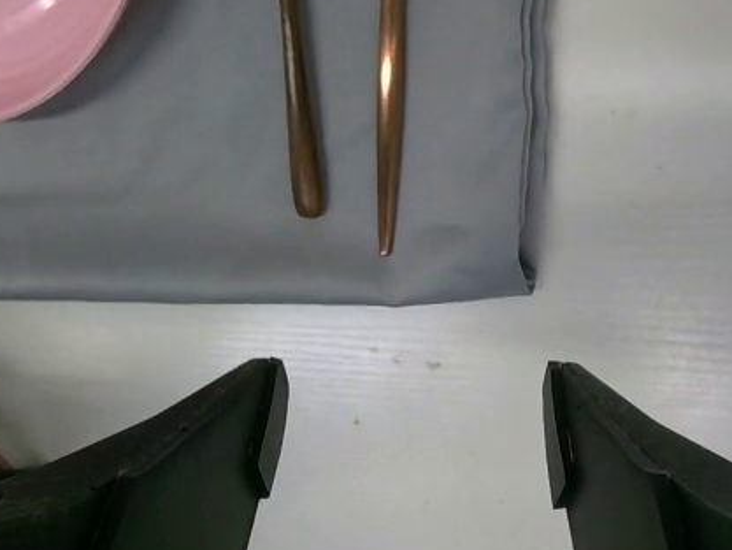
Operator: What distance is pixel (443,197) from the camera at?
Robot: 269 millimetres
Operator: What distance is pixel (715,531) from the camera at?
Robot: 60 millimetres
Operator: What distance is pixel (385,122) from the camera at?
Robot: 263 millimetres
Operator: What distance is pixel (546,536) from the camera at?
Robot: 311 millimetres
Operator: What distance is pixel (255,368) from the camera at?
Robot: 141 millimetres
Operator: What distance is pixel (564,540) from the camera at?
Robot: 310 millimetres
